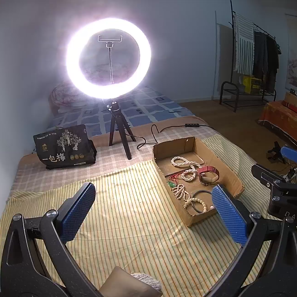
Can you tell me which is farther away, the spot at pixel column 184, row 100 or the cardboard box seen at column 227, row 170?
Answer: the spot at pixel column 184, row 100
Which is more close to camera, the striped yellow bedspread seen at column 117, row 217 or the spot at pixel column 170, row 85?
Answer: the striped yellow bedspread seen at column 117, row 217
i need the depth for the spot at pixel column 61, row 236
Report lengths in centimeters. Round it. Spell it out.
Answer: five centimetres
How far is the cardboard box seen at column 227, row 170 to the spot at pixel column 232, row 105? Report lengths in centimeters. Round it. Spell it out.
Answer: one hundred ninety centimetres
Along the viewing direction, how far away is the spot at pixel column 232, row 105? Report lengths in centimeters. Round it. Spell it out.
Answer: one hundred seventy-seven centimetres
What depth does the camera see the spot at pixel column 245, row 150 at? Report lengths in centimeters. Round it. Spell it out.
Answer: ninety-nine centimetres
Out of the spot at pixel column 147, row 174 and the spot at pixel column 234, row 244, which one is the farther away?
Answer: the spot at pixel column 147, row 174
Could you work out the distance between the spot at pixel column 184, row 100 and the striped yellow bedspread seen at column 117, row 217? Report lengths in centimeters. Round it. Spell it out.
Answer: one hundred ninety-two centimetres
